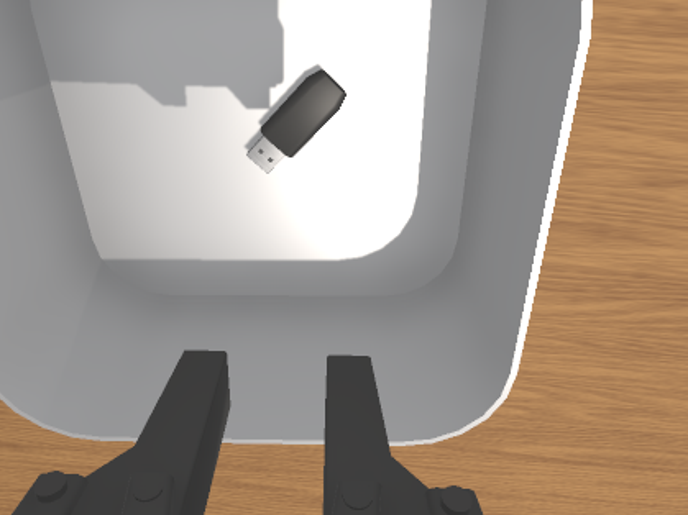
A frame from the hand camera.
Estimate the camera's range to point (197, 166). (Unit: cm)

Approx. 22.5 cm

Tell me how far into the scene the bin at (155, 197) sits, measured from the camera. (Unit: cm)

Approx. 23.2 cm

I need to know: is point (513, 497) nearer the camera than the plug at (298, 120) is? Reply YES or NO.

NO

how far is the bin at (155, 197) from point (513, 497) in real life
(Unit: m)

Approx. 0.287 m

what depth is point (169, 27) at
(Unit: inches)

Approx. 7.7 in

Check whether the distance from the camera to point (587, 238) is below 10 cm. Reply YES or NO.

NO

